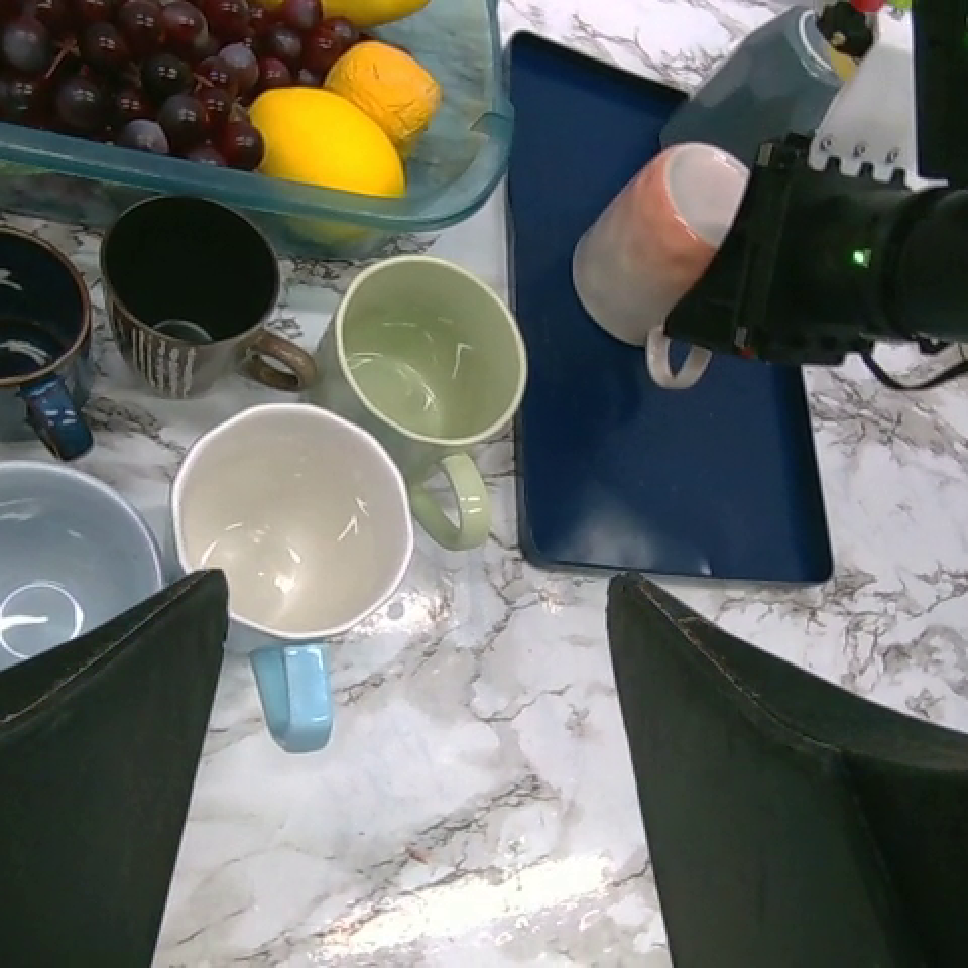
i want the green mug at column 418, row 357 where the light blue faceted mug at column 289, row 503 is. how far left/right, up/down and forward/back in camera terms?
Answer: 0.050 metres left, 0.073 metres down and 0.081 metres back
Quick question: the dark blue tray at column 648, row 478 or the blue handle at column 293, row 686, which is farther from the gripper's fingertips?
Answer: The dark blue tray
